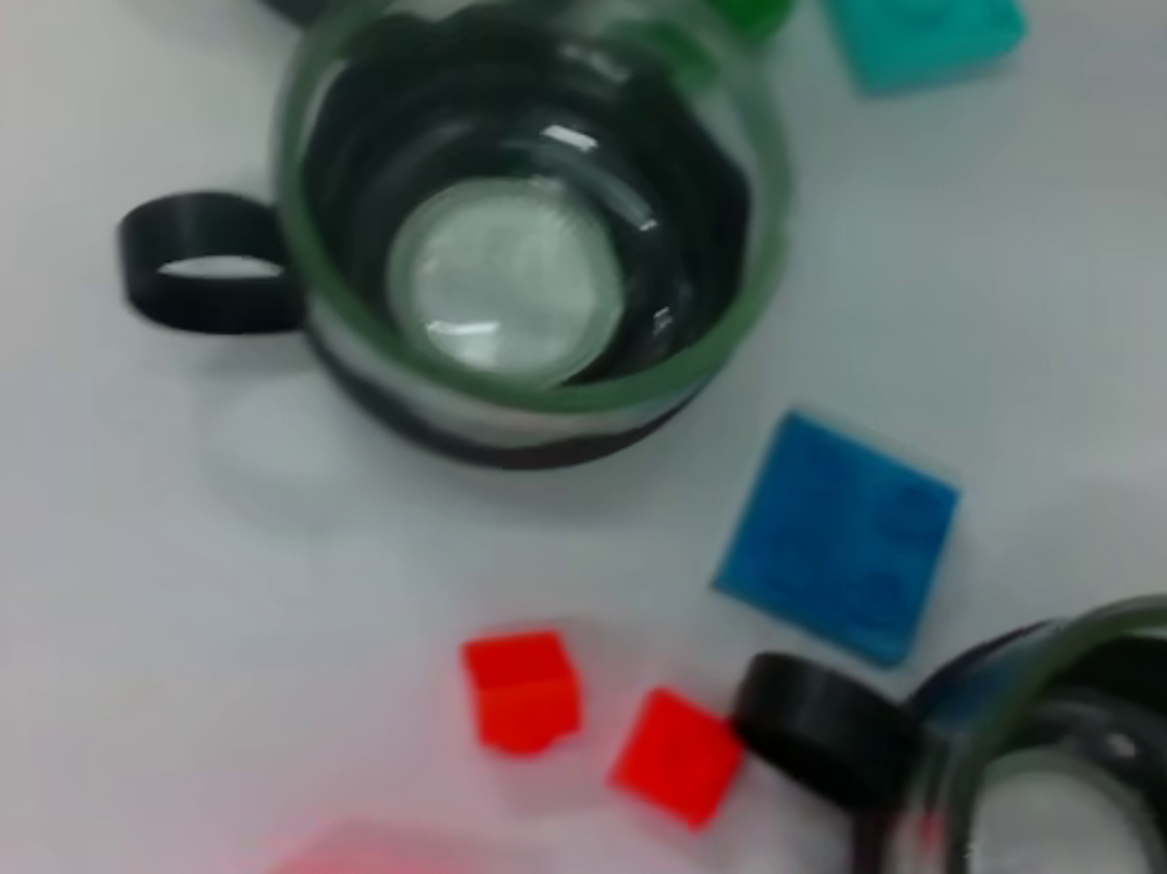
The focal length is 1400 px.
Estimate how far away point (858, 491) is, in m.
0.232
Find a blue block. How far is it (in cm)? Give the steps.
Pixel: (840, 535)
Edges: (750, 496), (930, 582)
Apparent size = sqrt((930 - 750)**2 + (582 - 496)**2) = 199 px
Actual size ~ 3.2 cm
Depth = focal length * actual size / apparent size = 1400 * 3.2 / 199 = 22.5 cm
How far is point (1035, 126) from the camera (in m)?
0.270
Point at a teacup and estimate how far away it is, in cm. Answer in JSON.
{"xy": [528, 196], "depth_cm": 24.6}
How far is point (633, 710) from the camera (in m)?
0.220
